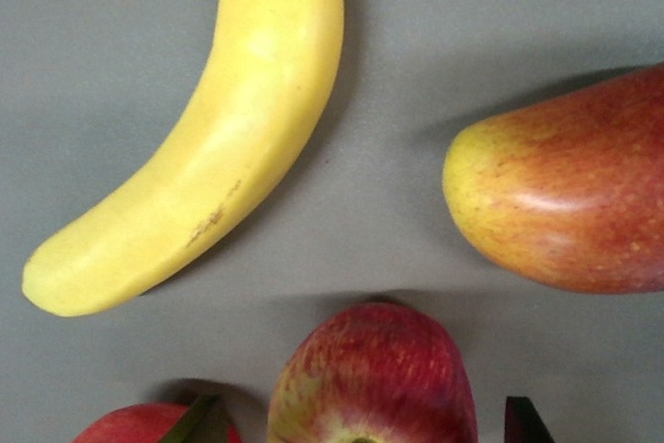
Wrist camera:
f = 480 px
In a top-to-bottom list of what's in the photo, would the apple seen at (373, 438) be placed ahead of the banana?
no
Measured horizontally, which is nearer the left border of the photo: the apple or the banana?
the banana
After swapping the positions of the apple and the banana in an editor, which side of the banana is the apple on, left or right?
left
